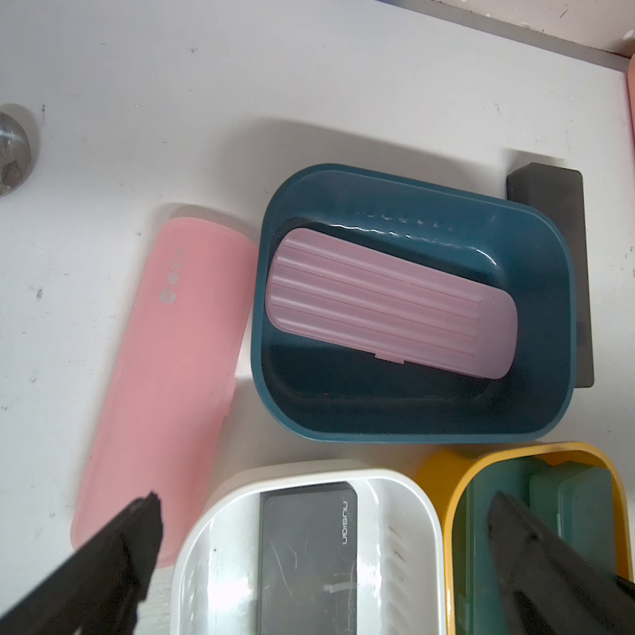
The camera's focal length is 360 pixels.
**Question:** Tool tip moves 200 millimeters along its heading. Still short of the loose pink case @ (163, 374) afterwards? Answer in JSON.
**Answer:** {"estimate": false}

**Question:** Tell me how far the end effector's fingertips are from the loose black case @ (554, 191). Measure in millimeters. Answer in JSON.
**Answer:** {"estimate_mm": 361}

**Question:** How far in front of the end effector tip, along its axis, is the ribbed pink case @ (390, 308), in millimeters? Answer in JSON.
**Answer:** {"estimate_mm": 180}

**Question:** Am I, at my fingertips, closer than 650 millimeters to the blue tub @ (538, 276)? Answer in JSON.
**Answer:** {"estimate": true}

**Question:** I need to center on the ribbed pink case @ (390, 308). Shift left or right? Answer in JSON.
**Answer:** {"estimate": "right"}

